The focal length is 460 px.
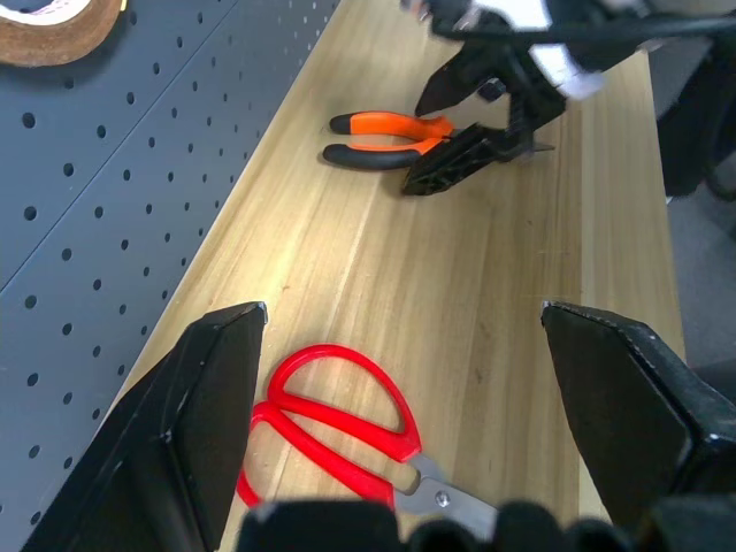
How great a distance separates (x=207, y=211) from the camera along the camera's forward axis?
30.2cm

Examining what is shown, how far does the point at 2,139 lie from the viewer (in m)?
0.16

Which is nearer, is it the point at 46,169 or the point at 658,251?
the point at 46,169

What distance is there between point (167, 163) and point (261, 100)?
0.12 meters

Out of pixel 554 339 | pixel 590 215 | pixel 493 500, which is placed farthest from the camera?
pixel 590 215

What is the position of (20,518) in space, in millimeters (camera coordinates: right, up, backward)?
(-156, -108, -202)

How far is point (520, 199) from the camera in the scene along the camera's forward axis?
0.32 meters

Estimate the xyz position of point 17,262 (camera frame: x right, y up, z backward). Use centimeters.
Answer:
(-13.7, 0.6, -17.5)

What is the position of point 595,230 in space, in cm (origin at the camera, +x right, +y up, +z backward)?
(15.2, 3.2, -30.3)

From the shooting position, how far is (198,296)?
0.28 m

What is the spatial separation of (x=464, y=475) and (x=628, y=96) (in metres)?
0.34

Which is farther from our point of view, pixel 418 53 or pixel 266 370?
pixel 418 53

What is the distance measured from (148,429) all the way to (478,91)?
10.52 inches

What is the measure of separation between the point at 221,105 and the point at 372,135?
11.8 centimetres

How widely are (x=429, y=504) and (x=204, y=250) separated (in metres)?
0.21

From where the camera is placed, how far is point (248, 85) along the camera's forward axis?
1.053ft

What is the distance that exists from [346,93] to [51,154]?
0.26 m

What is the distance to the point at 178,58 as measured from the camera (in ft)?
0.79

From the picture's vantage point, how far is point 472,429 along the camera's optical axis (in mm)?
237

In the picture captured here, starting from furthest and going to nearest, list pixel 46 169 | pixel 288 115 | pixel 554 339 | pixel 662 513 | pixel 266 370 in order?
pixel 288 115 > pixel 266 370 > pixel 46 169 > pixel 554 339 > pixel 662 513

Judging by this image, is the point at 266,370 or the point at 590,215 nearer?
the point at 266,370

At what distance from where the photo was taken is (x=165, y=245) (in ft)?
0.86

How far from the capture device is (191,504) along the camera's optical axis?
65mm
